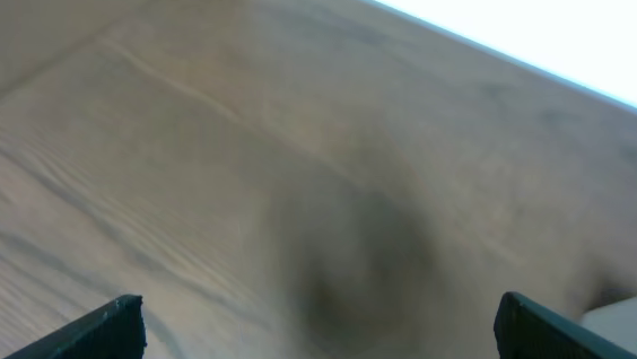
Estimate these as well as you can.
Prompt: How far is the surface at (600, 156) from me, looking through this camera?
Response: roughly 483 millimeters

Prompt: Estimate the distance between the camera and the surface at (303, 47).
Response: roughly 548 millimeters

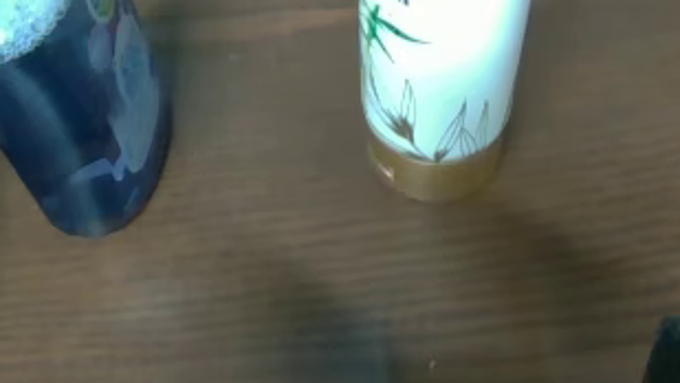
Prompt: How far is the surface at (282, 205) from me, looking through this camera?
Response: roughly 258 millimeters

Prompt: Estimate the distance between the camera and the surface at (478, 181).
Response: roughly 251 millimeters

